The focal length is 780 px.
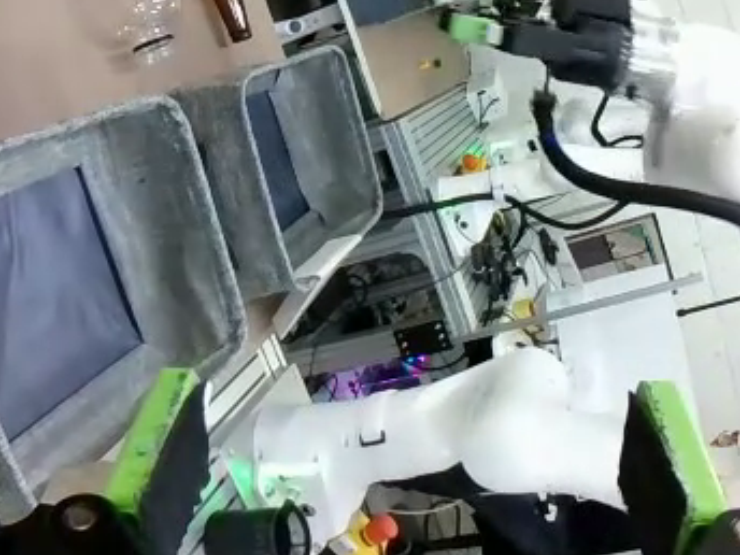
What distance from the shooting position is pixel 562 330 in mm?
2120

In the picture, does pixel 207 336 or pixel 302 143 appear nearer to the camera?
pixel 207 336

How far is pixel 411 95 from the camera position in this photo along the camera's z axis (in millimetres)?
2183

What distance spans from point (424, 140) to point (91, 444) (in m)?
1.763

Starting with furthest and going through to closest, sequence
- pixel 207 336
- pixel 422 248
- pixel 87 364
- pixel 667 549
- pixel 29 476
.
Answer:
1. pixel 422 248
2. pixel 207 336
3. pixel 87 364
4. pixel 29 476
5. pixel 667 549

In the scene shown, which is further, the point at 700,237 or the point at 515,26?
the point at 700,237

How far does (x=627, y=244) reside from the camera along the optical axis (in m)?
2.864

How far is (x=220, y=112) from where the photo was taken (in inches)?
27.74

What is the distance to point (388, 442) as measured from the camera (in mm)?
944

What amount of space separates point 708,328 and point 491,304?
53.46 inches

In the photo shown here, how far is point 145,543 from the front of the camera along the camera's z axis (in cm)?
10.5

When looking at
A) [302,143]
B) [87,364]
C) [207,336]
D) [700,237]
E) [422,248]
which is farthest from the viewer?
[700,237]

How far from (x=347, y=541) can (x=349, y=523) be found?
2.5cm

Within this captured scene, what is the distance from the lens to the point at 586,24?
2.120 ft

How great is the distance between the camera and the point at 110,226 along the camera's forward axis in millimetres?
630

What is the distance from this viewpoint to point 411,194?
6.997 ft

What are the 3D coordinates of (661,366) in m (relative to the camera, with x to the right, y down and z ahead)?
(0.815, 0.262, 2.085)

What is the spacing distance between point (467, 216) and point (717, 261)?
141.6cm

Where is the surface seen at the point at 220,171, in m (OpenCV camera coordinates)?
(-0.142, -0.099, 0.723)

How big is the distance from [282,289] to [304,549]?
0.358 m

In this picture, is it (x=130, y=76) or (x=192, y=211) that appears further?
(x=130, y=76)

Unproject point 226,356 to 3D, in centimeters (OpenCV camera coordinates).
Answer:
(-11.7, 6.6, 63.4)

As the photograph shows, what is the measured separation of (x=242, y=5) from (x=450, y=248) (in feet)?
4.242
